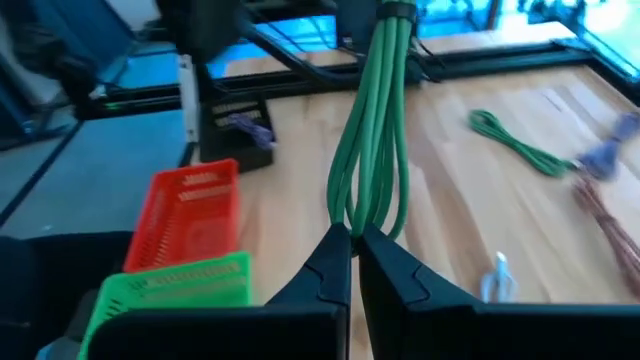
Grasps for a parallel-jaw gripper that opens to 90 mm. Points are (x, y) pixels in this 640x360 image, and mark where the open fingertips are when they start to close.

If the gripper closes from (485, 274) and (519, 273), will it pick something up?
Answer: Yes

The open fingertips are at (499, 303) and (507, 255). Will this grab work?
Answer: No

